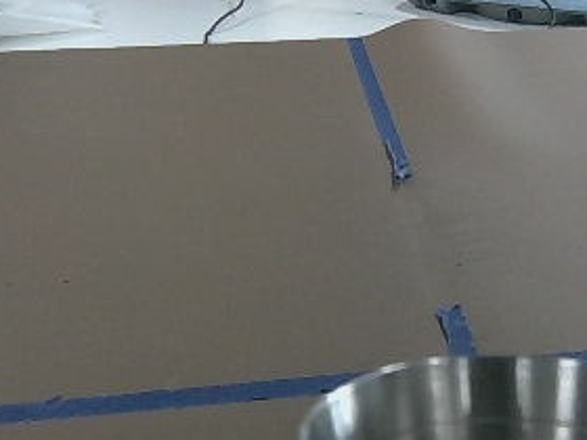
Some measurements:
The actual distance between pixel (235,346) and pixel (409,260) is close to 86 mm.
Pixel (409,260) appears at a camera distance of 396 mm.
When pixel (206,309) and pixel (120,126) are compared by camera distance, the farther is pixel (120,126).
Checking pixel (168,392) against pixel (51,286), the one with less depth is pixel (168,392).
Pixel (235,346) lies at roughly 350 mm from the camera.
